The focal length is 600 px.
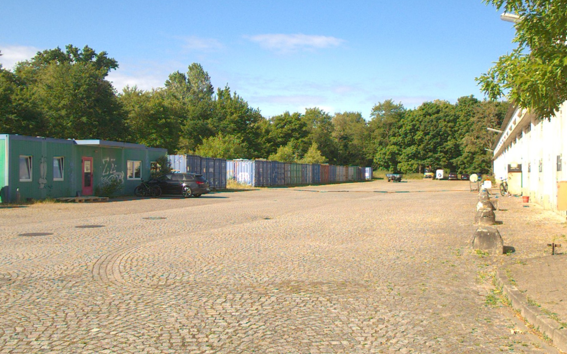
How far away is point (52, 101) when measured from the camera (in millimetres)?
65142

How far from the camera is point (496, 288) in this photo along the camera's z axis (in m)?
7.83

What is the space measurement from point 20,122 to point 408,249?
50.1m

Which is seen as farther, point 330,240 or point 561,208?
point 561,208

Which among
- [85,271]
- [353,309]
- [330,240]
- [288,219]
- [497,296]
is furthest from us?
[288,219]

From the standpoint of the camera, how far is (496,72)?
7.30m

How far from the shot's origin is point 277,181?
2565 inches

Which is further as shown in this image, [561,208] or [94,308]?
[561,208]

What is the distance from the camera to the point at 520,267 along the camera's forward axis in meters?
8.59

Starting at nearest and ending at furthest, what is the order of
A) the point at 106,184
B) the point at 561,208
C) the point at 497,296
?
1. the point at 497,296
2. the point at 561,208
3. the point at 106,184

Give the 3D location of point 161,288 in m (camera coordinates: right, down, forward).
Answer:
(-1.63, 1.43, 8.00)

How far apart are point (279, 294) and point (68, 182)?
26232 millimetres

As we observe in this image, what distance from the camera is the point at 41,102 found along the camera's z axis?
60287 mm

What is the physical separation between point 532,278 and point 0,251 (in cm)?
975

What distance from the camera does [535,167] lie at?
26.7 m

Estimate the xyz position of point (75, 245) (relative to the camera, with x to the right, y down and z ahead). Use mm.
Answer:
(-4522, 1418, 13028)

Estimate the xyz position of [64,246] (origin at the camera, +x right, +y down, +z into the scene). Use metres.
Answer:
(-4.70, 1.42, 12.81)

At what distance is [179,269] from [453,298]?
172 inches

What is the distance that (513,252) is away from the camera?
1051 cm

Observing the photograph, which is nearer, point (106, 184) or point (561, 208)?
point (561, 208)

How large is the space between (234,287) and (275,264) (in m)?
1.98

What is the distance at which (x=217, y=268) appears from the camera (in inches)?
379

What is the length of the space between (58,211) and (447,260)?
18.7m
